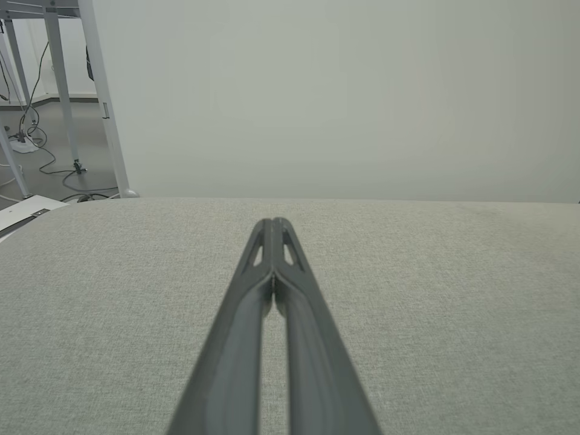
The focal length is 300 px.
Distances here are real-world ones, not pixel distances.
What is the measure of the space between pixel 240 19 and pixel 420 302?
1.695 feet

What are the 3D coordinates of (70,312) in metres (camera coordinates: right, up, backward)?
(-0.190, -0.083, -0.236)

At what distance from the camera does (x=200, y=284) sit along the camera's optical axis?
0.275 m

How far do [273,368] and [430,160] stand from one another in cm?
57.7

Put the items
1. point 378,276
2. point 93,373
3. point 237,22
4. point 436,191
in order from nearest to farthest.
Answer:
point 93,373, point 378,276, point 237,22, point 436,191

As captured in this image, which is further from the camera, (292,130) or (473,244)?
(292,130)

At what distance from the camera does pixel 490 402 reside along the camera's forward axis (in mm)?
214

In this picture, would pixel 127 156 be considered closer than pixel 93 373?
No

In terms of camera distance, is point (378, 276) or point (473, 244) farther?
point (473, 244)

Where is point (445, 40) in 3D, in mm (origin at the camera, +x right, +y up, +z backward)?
(274, 313, -528)

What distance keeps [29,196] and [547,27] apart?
152.2 centimetres

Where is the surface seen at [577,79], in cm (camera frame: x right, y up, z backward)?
(54.3, 26.1, -56.9)

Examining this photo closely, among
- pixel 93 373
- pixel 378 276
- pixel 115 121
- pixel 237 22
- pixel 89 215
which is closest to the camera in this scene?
pixel 93 373

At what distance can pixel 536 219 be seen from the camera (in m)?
0.461

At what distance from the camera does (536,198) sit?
2.316ft

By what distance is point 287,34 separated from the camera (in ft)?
1.672

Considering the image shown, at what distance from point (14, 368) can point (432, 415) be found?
11.60 inches

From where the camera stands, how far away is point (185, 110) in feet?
1.867

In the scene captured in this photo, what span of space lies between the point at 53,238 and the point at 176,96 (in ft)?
1.163

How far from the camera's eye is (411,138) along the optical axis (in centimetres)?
61.9

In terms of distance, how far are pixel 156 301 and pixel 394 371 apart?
0.202 meters

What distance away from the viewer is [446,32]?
0.521 metres

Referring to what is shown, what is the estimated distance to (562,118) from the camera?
1.996 ft
